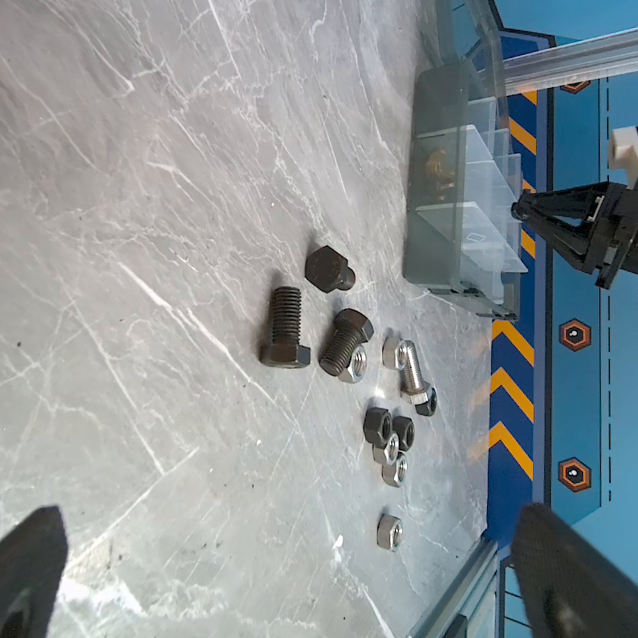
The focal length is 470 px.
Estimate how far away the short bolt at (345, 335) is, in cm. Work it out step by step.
Actual size: about 4.2 cm
Opposite edges: (321, 366), (362, 315)
Apparent size = sqrt((362 - 321)^2 + (366 - 315)^2) = 65 px
Depth = focal length * actual size / apparent size = 470 * 4.2 / 65 = 30.4 cm
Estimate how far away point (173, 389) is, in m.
0.20
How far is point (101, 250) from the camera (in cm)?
17.5
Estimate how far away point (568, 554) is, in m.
0.08
